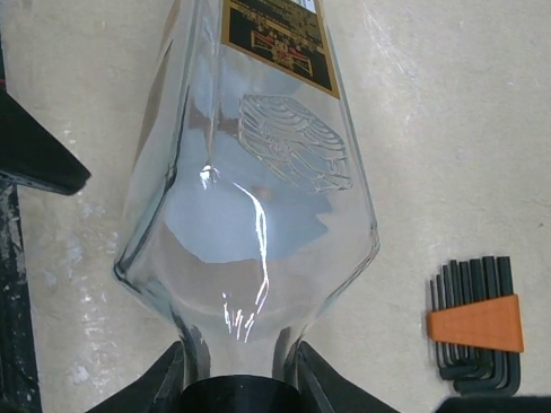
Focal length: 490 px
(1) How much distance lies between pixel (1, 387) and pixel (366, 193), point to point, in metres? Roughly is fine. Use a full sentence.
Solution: The distance from pixel (1, 387) to pixel (366, 193) is 0.24m.
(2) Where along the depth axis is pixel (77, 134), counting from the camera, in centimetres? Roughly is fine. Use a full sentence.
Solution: Pixel (77, 134) lies at roughly 28cm from the camera.
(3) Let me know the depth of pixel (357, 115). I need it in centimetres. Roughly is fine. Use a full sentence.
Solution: Relative to the camera, pixel (357, 115) sits at a depth of 29cm.
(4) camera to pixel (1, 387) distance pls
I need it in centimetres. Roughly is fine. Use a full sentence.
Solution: The depth of pixel (1, 387) is 26cm.
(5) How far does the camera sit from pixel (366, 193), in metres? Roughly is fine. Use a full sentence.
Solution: Pixel (366, 193) lies at roughly 0.14m from the camera.
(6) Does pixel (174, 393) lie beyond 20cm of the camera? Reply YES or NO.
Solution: NO
